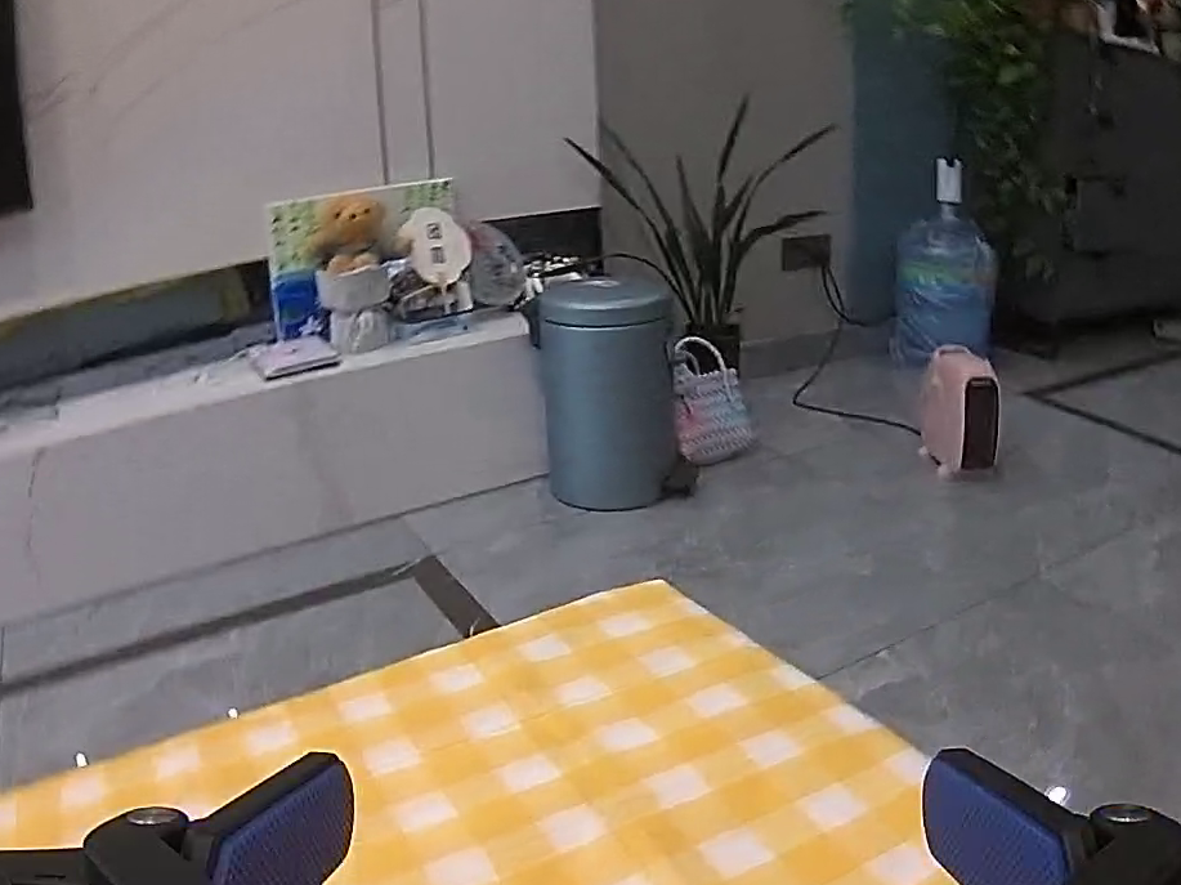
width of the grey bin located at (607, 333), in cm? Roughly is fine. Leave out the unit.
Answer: 23
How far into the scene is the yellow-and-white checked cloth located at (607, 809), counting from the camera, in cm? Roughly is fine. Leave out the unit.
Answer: 47
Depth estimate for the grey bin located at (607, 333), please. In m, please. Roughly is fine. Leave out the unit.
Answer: 1.67
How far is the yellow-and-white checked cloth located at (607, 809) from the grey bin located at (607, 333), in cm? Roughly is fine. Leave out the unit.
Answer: 130
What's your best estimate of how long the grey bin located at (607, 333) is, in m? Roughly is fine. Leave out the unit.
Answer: 0.43
